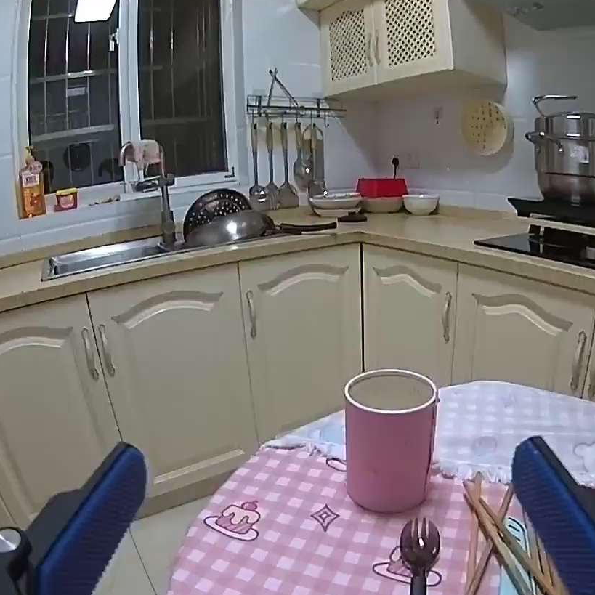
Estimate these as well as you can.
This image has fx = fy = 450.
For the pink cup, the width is 0.074 m.
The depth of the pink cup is 0.365 m.
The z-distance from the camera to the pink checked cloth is 0.300 m.
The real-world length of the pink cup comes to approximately 0.134 m.
